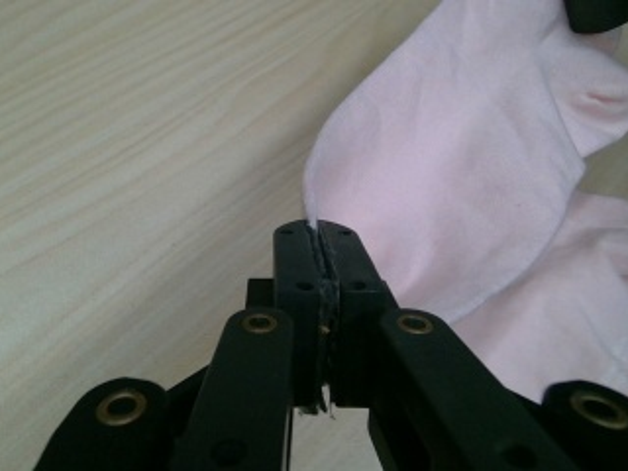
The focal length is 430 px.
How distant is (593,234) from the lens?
0.21m

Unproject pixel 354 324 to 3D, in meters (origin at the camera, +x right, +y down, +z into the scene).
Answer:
(0.007, 0.016, 0.078)

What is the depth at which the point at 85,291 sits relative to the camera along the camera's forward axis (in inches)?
6.03

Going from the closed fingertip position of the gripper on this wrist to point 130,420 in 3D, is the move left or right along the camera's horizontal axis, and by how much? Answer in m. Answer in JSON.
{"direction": "left", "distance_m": 0.023}

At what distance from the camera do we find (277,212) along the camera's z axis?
0.19 m

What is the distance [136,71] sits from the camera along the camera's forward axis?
0.20 metres

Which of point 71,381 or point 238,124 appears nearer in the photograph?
point 71,381

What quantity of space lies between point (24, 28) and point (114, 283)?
138mm

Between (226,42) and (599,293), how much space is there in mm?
212

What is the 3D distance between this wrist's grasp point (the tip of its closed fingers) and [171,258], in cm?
7.7

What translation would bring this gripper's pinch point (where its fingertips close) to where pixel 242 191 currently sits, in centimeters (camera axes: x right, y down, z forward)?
(-3.1, -2.7, 7.2)

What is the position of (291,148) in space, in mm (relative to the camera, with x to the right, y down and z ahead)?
(-11, -41, 201)

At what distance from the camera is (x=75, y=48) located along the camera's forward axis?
0.19 metres

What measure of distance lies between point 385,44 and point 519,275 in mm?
144

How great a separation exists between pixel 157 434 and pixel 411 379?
1.39 inches

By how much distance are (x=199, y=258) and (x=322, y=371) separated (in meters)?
0.10

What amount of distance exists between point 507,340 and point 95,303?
0.540ft

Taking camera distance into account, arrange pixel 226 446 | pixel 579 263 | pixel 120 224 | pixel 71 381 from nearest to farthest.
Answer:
pixel 226 446, pixel 71 381, pixel 120 224, pixel 579 263

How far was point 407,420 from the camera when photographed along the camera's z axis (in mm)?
67

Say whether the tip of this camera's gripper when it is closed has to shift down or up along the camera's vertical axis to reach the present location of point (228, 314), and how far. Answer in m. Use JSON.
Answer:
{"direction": "down", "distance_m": 0.023}

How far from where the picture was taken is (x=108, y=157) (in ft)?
0.58

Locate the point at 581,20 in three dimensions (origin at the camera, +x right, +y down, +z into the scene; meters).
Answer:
(0.105, -0.085, 0.177)

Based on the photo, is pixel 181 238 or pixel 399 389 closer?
pixel 399 389

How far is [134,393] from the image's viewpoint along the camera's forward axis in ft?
0.19

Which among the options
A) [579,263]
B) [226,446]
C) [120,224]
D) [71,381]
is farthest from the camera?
[579,263]

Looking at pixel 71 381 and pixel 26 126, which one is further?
pixel 26 126

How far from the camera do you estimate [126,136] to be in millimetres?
182
